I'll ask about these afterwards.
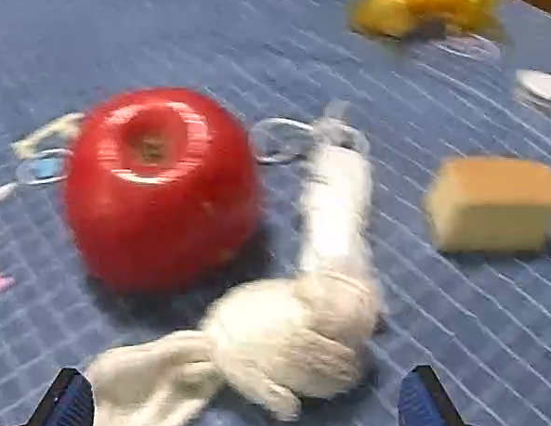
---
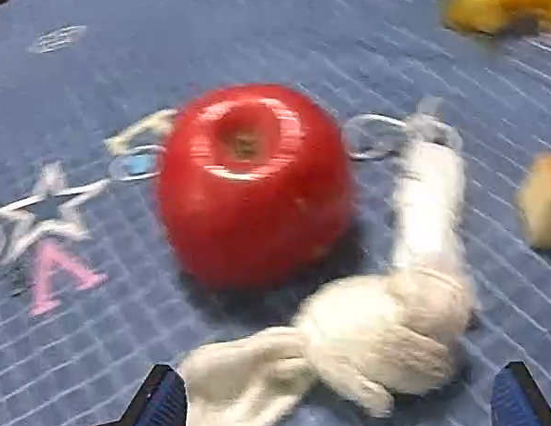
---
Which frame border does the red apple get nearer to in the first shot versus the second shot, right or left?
Left
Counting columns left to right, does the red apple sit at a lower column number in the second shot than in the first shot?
No
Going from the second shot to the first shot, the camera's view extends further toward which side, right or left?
Right
